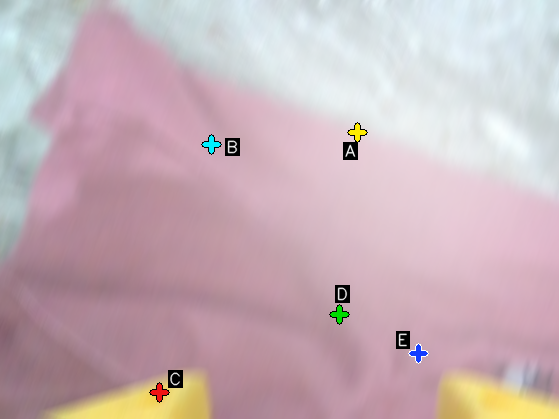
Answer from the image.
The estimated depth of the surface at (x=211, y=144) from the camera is 20.0 centimeters.
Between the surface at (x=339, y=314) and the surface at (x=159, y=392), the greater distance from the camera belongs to the surface at (x=339, y=314).
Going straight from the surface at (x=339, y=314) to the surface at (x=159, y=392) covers 12.6 centimeters.
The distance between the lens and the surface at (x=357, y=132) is 21.4 centimeters.
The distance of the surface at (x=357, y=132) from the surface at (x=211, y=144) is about 6.8 centimeters.
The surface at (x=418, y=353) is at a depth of 19.4 centimeters.
